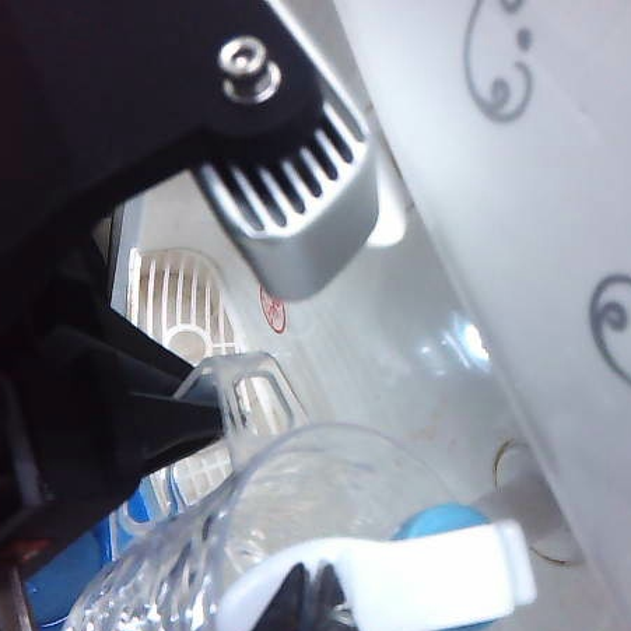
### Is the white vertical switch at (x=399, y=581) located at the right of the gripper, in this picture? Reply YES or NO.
YES

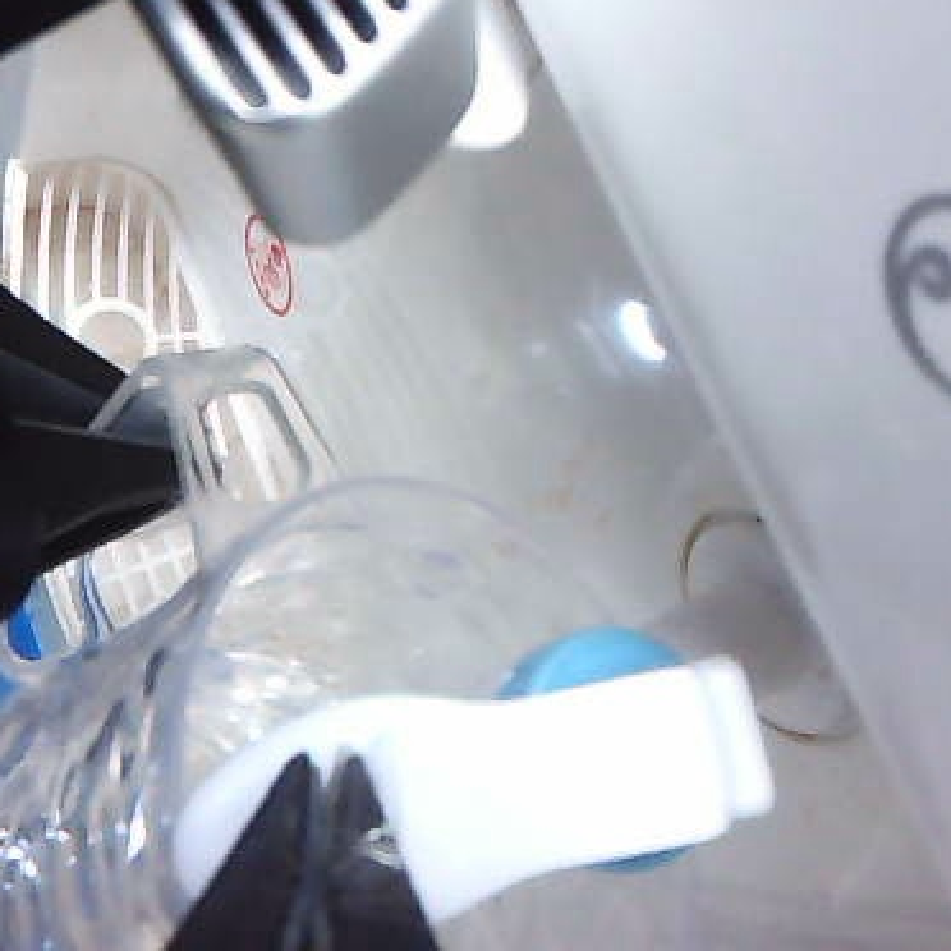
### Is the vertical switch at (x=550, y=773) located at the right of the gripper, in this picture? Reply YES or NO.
YES

